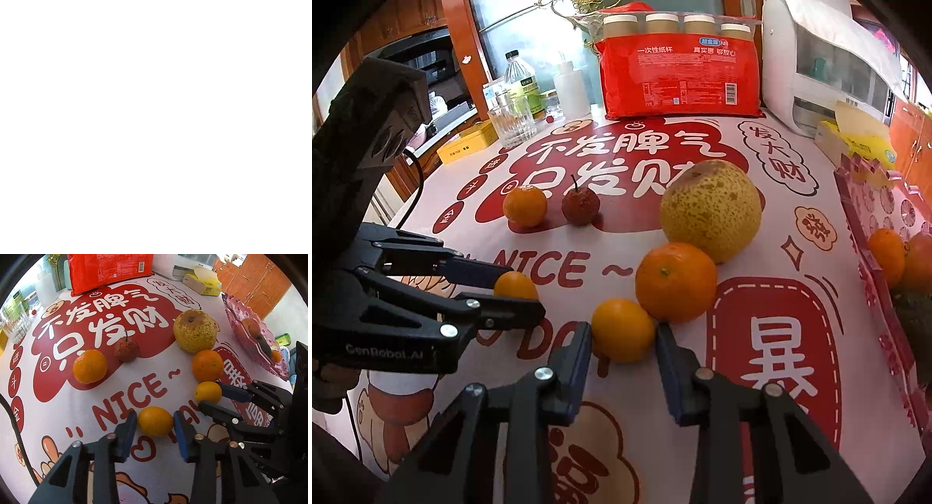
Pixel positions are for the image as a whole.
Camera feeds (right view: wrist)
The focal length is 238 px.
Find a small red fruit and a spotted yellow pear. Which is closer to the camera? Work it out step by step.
Small red fruit: pixel (580, 207), depth ~ 18.4 cm
Spotted yellow pear: pixel (711, 209), depth ~ 11.9 cm
Compare the depths: 11.9 < 18.4
Answer: spotted yellow pear
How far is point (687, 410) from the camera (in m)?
0.06
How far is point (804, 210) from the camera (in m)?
0.18
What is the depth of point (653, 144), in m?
0.28
